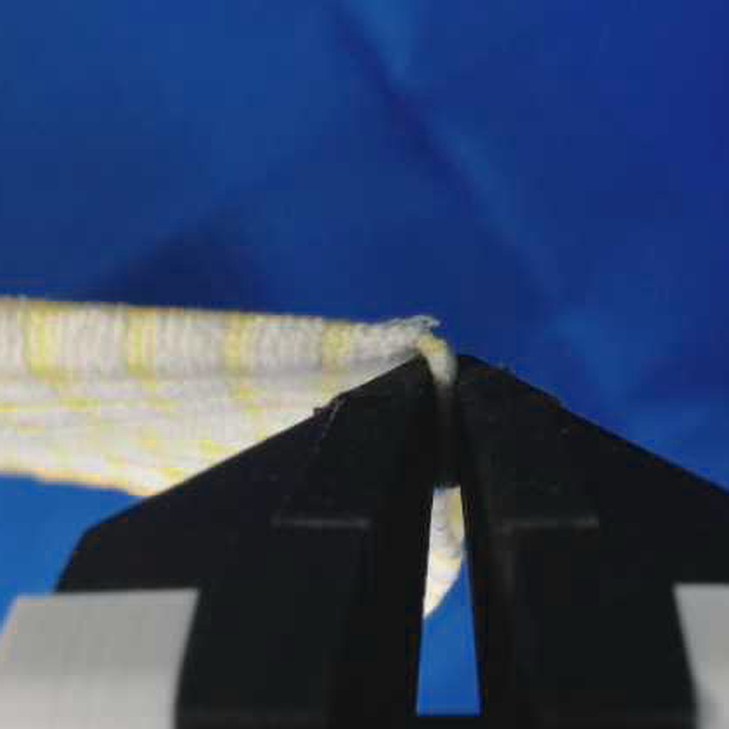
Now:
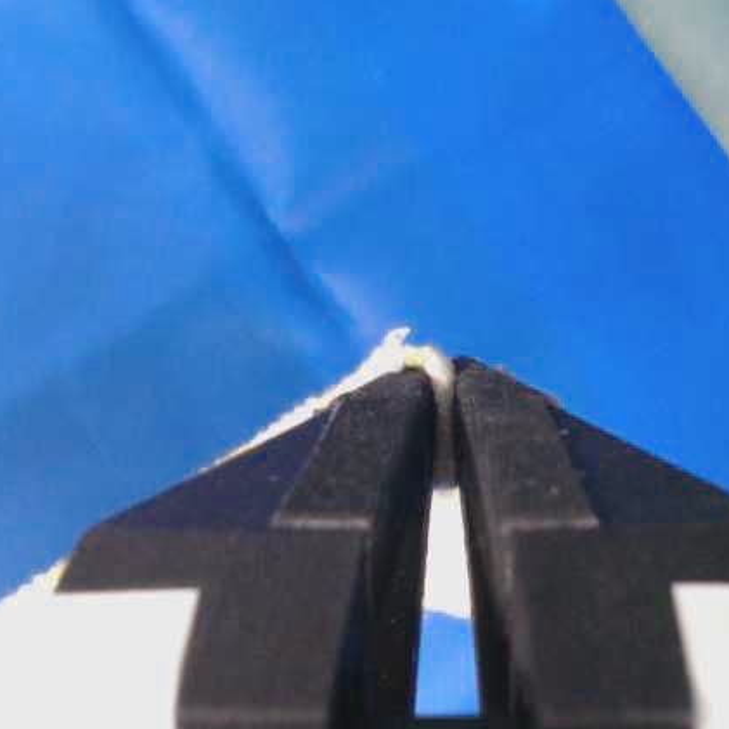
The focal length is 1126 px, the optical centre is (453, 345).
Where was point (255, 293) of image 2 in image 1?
[380, 155]
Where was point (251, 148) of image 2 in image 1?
[374, 12]
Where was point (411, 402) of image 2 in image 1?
on the gripper
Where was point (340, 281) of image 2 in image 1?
[464, 142]
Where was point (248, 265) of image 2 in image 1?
[372, 128]
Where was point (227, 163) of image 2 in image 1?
[350, 28]
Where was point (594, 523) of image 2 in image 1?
on the gripper
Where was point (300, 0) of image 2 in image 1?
out of view
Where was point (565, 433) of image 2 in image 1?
on the gripper
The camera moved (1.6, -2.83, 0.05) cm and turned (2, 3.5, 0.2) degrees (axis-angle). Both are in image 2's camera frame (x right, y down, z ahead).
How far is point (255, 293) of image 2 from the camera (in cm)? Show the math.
Same point in image 1: (380, 155)
Lens distortion: small
With the camera's turn undone = (380, 155) rotated by (-2, -3.5, -0.2) degrees = (311, 195)
Parallax in y = 195 - 293 = -98 px
Pixels from centre = 195 - 345 = -150 px
Depth = (focal length * move down - pixels from centre * move ahead) / parallax = (1126 * (-2.83) - (-150) * 0.05) / (-98) = (-3186.58 - (-7.5)) / (-98) = -3179.08 / (-98) = 32.4 cm
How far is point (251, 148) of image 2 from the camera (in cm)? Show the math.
Same point in image 1: (374, 12)
Lens distortion: small
With the camera's turn undone = (374, 12) rotated by (-2, -3.5, -0.2) degrees = (304, 53)
Parallax in y = 53 - 148 = -95 px
Pixels from centre = 53 - 345 = -292 px
Depth = (focal length * move down - pixels from centre * move ahead) / parallax = (1126 * (-2.83) - (-292) * 0.05) / (-95) = (-3186.58 - (-14.6)) / (-95) = -3171.98 / (-95) = 33.4 cm
